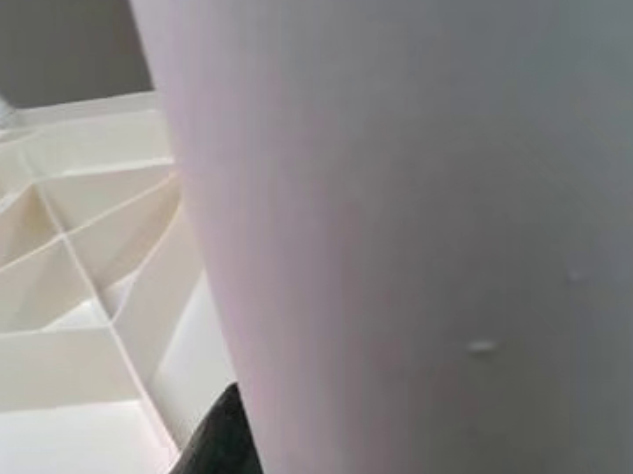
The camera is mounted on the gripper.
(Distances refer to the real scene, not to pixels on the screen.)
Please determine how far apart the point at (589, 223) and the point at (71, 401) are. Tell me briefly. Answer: Straight line: 0.244 m.
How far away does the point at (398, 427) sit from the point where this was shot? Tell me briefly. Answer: Roughly 0.051 m from the viewpoint.
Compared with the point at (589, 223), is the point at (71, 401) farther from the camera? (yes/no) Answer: Yes.
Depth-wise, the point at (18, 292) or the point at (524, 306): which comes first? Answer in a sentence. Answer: The point at (524, 306) is closest.
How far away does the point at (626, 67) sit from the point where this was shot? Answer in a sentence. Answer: The camera is 0.048 m from the point at (626, 67).
